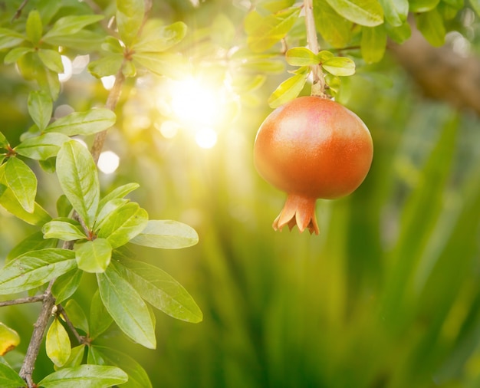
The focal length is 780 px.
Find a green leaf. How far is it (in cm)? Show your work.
Position in the image: (79, 179)
Endpoints: (69, 141), (92, 227)
Size in pixels = sqrt((92 - 69)**2 + (227 - 141)**2) = 89 px
Physical size ~ 5.2 cm
Depth = focal length * physical size / size in pixels = 780 * 5.2 / 89 = 45.6 cm
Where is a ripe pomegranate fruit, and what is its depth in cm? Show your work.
Position in the image: (312, 156)
Endpoints: (280, 229), (332, 100)
Size in pixels = sqrt((332 - 280)**2 + (229 - 100)**2) = 139 px
Physical size ~ 8.0 cm
Depth = focal length * physical size / size in pixels = 780 * 8.0 / 139 = 44.9 cm
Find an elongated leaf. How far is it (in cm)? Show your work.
Position in the image: (160, 290)
Endpoints: (113, 261), (202, 319)
Size in pixels = sqrt((202 - 113)**2 + (319 - 261)**2) = 106 px
Physical size ~ 6.2 cm
Depth = focal length * physical size / size in pixels = 780 * 6.2 / 106 = 45.6 cm
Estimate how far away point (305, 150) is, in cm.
44.5
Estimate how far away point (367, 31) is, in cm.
56.2
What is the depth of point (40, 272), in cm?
43.7
